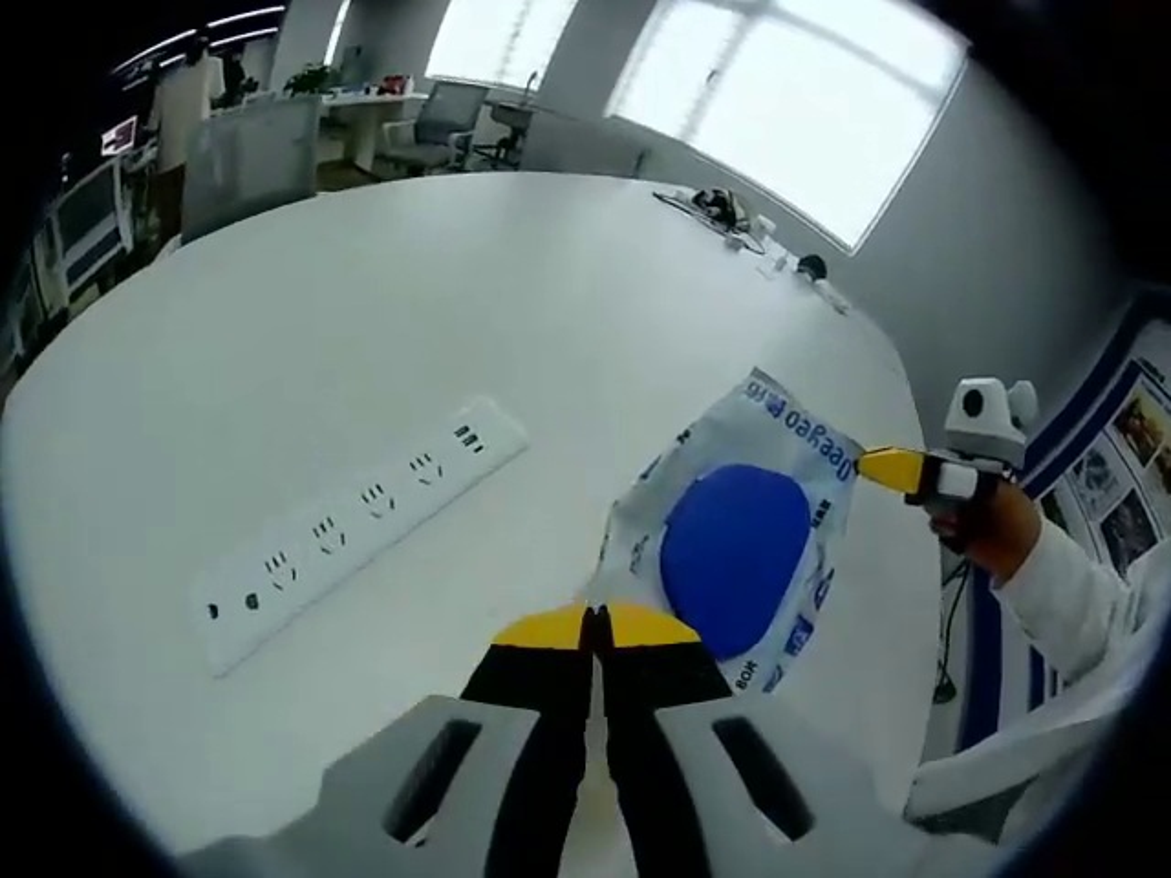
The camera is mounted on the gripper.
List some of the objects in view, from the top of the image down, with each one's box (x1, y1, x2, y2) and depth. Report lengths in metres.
gray office chair: [381, 82, 489, 174], 1.784 m
blue plastic object: [661, 465, 811, 660], 0.168 m

